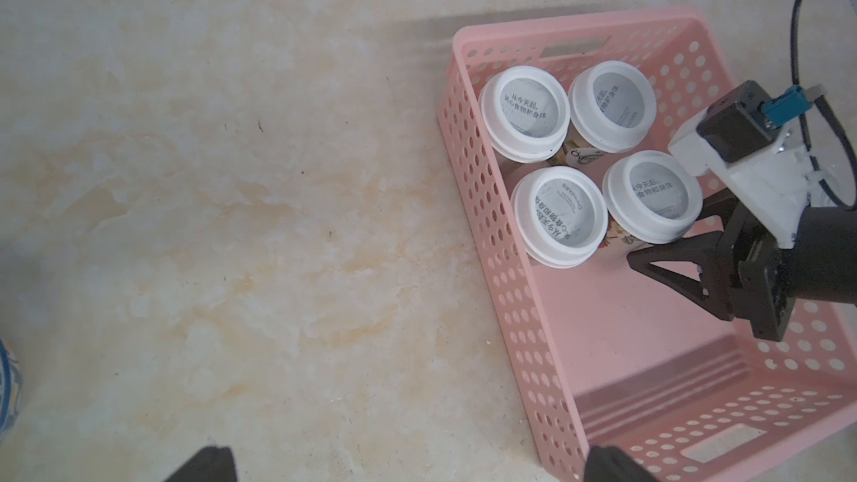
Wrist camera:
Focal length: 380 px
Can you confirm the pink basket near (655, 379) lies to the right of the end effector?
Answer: yep
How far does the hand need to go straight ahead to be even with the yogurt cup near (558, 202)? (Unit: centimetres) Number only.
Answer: 19.6
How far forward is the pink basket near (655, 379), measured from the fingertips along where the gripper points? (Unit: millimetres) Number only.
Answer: 181
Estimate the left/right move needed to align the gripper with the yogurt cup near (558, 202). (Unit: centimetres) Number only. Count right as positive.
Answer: 12.0
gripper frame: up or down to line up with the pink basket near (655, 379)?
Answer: down
